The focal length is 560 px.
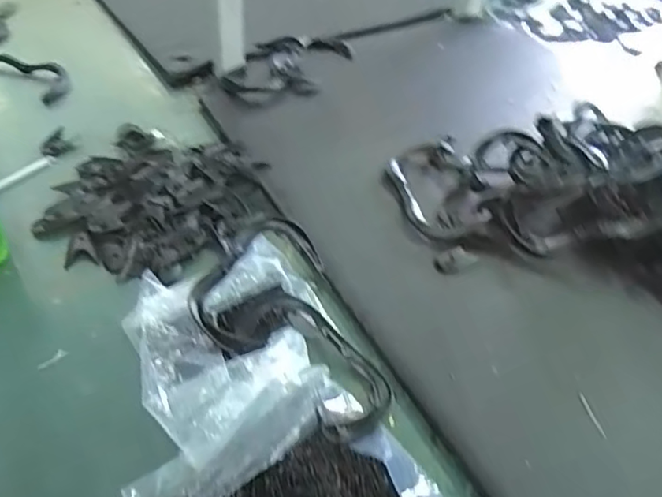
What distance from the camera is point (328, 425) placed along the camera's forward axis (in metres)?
0.54

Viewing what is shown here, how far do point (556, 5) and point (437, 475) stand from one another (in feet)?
3.85

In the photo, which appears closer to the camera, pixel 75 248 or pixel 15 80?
pixel 75 248

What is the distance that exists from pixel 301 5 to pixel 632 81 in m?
0.68

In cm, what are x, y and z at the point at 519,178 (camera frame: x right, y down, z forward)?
(25.8, -9.6, 78.9)

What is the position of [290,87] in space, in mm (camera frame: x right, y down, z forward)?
(-69, -269, 941)

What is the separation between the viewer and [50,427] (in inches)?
21.30

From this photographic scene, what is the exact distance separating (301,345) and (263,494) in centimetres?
14.8

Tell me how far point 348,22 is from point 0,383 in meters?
0.85

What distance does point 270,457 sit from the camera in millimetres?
507

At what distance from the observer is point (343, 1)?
103.7 centimetres

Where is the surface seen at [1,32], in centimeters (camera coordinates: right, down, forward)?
(-61.9, -40.6, 102.3)

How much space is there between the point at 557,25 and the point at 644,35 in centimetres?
18.5

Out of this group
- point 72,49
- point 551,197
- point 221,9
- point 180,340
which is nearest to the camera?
point 180,340

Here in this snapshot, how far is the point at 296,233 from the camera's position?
2.256ft

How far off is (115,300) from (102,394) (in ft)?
0.39

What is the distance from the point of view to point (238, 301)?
630 millimetres

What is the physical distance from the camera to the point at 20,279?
650 mm

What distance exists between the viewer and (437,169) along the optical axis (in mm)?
818

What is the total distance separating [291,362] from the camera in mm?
560

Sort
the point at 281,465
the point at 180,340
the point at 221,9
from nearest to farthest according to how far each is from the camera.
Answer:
the point at 281,465 → the point at 180,340 → the point at 221,9

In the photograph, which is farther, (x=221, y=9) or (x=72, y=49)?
(x=72, y=49)

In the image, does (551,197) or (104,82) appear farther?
(104,82)
